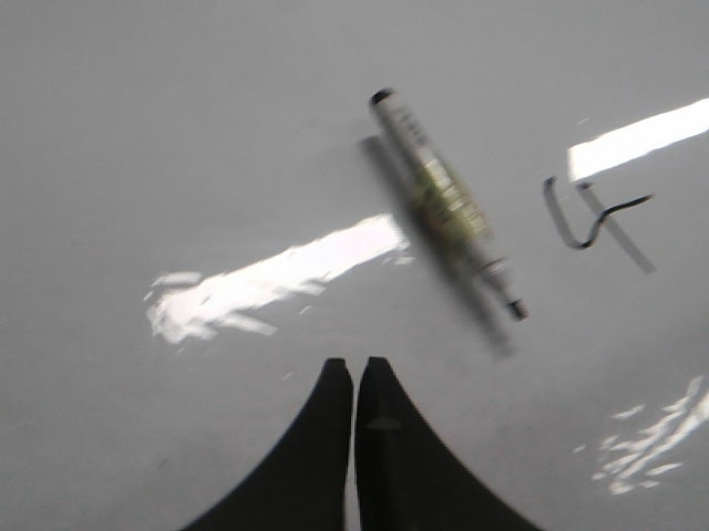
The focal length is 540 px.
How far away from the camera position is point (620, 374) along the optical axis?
0.244 meters

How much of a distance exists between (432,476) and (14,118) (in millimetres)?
247

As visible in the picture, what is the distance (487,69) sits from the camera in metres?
0.335

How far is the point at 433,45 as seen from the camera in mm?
335

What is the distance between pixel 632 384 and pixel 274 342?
158 mm

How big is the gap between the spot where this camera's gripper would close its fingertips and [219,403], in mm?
99

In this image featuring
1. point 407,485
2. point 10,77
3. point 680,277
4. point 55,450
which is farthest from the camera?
point 680,277

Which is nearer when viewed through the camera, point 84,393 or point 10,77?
point 84,393

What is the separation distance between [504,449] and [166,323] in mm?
139

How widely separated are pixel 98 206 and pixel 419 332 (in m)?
0.144

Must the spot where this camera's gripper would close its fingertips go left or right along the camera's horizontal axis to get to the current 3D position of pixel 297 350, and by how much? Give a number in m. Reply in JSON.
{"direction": "left", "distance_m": 0.022}

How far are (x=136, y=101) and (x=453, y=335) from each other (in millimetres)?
183

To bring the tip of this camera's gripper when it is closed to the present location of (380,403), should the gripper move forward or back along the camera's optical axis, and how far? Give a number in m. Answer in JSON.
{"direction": "back", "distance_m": 0.024}

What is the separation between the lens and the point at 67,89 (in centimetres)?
25.6

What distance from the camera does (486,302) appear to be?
24.6 centimetres

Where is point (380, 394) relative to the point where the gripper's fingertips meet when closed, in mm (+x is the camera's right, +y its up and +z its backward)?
(5, 7, 21)

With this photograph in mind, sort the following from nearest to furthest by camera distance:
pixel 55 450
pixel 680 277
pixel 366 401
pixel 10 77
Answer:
pixel 366 401
pixel 55 450
pixel 10 77
pixel 680 277

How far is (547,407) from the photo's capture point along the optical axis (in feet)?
0.744

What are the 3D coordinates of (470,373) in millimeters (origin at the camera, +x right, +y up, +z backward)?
(48, -54, -226)

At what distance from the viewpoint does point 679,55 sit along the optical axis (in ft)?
1.297

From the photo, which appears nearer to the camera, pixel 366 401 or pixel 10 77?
pixel 366 401

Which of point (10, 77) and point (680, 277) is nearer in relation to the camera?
point (10, 77)

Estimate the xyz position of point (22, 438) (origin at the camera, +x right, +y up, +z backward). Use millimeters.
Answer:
(-109, -64, -180)

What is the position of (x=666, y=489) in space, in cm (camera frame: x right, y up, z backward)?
(12.5, -9.9, -22.0)

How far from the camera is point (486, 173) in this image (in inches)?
11.37

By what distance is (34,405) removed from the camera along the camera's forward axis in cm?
18.6

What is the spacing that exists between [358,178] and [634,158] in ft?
0.566
